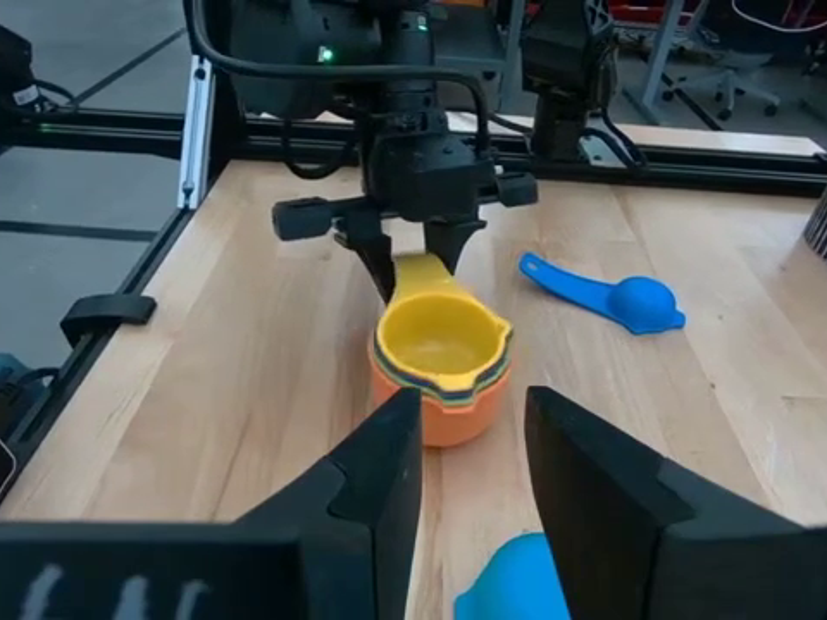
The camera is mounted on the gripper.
gap between jaw tips and the cup? -> Around 238 mm, I'd say.
